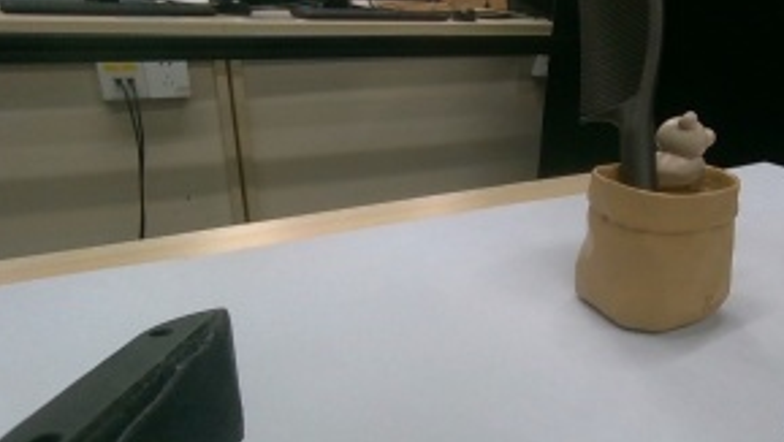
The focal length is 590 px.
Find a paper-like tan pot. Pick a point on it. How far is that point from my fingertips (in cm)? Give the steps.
Where the fingertips would meet: pixel (506, 332), depth ≈ 11.4 cm
Paper-like tan pot: pixel (652, 264), depth ≈ 29.4 cm
Forward = object depth − fingertip depth = 29.4 − 11.4 = 18.0 cm
Right of the fingertips ≈ 8.8 cm
Down from the fingertips ≈ -2.2 cm
Distance = √(forward² + right² + down²) = √(18.0² + 8.8² + (-2.2)²) = 20.2 cm
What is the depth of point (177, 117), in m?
1.294
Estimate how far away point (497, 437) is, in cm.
23.8
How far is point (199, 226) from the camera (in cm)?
142.0
